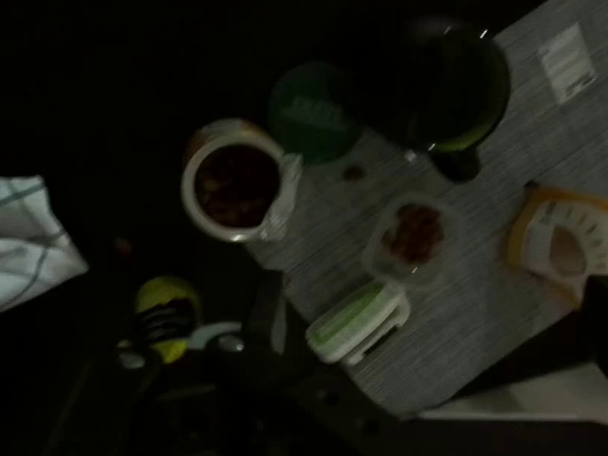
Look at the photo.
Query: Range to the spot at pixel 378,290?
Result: 0.535 metres
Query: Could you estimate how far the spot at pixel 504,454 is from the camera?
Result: 0.086 metres
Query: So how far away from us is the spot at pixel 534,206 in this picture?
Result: 0.547 metres
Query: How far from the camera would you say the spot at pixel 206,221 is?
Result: 0.422 metres
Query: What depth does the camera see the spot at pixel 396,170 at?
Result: 0.513 metres
